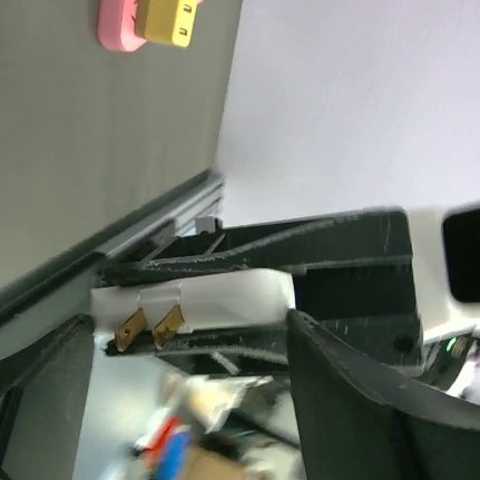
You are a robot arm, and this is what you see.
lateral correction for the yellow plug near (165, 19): left
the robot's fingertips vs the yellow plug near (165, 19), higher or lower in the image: lower
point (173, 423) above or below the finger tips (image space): below
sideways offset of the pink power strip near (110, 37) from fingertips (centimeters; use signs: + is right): -7.0
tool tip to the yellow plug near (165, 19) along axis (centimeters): 31.6
